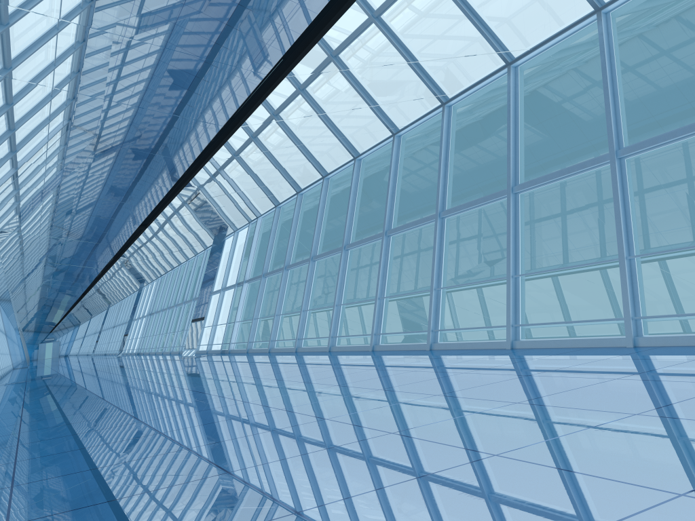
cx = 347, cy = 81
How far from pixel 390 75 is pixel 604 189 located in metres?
49.1

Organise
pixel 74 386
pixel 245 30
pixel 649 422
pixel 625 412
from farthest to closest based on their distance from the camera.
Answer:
1. pixel 74 386
2. pixel 245 30
3. pixel 625 412
4. pixel 649 422

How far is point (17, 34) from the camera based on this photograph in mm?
6618

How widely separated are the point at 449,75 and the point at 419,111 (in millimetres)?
2231

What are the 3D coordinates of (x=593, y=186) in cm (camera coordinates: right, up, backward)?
(2190, -932, -5114)

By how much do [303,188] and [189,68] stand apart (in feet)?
36.1

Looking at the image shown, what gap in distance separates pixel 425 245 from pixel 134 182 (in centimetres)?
3185

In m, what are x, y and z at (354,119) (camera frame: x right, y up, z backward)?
(0.13, -0.70, -10.70)

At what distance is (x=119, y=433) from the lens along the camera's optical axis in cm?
481

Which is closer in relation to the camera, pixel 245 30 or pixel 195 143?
pixel 245 30

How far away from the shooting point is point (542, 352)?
7.00 metres

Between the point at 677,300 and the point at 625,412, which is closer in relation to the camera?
the point at 625,412

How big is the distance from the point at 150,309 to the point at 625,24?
163 feet

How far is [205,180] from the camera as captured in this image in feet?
39.4

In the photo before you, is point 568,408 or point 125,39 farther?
point 125,39

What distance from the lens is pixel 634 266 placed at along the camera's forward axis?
6795 millimetres

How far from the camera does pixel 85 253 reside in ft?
65.4

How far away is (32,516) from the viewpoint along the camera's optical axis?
2.67m

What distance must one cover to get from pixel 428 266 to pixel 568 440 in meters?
38.8

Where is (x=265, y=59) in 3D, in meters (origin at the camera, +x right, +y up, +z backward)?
(-0.97, 0.26, -6.79)

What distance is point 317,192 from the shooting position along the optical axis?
1576 inches

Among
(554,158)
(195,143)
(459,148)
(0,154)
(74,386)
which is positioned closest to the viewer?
(195,143)

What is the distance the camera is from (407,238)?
39831 mm
